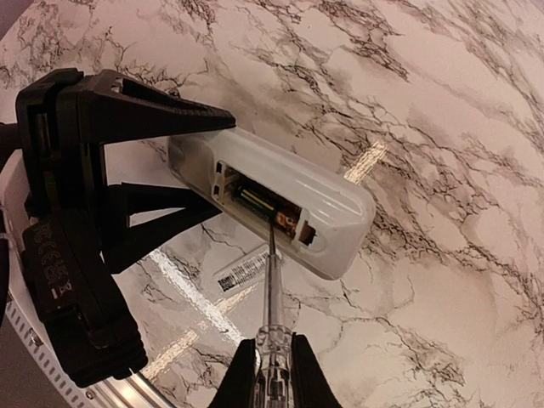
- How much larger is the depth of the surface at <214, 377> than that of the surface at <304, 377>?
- 16.2 cm
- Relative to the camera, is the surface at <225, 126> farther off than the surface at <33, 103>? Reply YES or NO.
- YES
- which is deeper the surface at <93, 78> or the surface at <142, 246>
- the surface at <142, 246>
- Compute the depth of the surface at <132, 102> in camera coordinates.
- 10.5 cm
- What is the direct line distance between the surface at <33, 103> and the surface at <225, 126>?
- 9.2 cm
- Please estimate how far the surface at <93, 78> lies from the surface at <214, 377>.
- 24.8 cm
